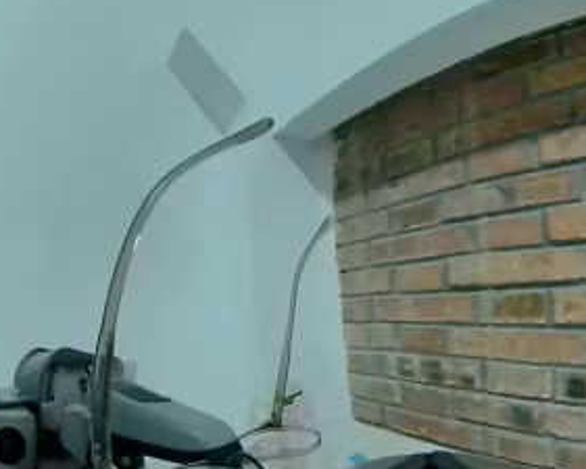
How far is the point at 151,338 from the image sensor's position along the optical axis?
625 millimetres

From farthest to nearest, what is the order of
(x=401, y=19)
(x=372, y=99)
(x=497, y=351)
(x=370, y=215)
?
1. (x=370, y=215)
2. (x=372, y=99)
3. (x=401, y=19)
4. (x=497, y=351)

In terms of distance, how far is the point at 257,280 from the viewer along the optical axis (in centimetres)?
70.8

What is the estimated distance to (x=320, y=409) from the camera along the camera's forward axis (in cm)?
67.7

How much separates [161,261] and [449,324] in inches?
22.10

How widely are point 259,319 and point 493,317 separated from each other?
0.48 metres

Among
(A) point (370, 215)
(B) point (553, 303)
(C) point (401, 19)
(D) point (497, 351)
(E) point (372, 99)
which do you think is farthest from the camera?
(A) point (370, 215)

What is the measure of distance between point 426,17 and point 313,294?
1.899 feet

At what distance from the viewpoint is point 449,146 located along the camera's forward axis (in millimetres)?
511

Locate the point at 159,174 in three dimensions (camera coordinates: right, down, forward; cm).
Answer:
(-27.4, -12.5, 69.6)

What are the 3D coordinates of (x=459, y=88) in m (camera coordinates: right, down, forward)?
(0.272, -0.279, 0.505)

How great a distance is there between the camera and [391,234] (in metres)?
0.61

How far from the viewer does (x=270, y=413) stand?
1.417ft

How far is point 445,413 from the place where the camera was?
45.5 centimetres

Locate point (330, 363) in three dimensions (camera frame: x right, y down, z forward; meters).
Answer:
(0.073, 0.300, 0.709)

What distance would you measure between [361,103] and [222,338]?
54.0 centimetres

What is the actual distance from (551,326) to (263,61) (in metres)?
0.83

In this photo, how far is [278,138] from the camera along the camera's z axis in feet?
2.52

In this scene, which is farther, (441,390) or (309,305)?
(309,305)

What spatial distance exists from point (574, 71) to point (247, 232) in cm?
67.2

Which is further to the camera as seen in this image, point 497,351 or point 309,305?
point 309,305

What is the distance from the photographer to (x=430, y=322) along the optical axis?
50.5 cm

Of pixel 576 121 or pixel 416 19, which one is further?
pixel 416 19
